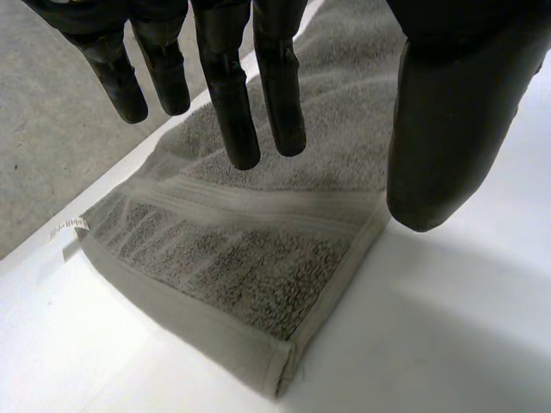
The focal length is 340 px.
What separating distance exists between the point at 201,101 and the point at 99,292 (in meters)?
0.506

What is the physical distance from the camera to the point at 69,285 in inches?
11.86

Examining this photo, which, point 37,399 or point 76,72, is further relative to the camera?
point 76,72

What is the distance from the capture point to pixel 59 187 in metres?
0.612

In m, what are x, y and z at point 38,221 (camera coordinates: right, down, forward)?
(-0.429, 0.022, 0.603)

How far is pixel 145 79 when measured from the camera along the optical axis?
0.658 meters

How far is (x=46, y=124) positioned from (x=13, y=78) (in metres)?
0.080

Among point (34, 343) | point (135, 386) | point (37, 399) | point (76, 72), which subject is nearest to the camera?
point (135, 386)

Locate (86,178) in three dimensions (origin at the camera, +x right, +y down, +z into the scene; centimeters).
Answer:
(-35.8, -5.8, 63.3)

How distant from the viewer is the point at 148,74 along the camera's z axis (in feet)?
2.160

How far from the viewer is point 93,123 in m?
0.623

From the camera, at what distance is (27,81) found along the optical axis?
558 mm

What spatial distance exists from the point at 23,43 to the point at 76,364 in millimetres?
576

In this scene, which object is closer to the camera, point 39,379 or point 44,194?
point 39,379

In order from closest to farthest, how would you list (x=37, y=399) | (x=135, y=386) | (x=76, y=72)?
(x=135, y=386) → (x=37, y=399) → (x=76, y=72)

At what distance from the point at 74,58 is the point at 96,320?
0.544 metres

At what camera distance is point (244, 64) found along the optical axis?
2.333 ft

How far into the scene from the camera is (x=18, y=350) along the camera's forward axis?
0.857 feet

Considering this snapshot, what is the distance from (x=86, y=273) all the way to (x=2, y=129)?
42.2 cm

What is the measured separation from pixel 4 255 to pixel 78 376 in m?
0.526

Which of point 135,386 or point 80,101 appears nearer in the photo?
point 135,386

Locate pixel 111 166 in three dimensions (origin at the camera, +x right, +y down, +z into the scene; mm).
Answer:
(-320, -83, 653)

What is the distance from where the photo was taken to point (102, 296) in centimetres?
25.3
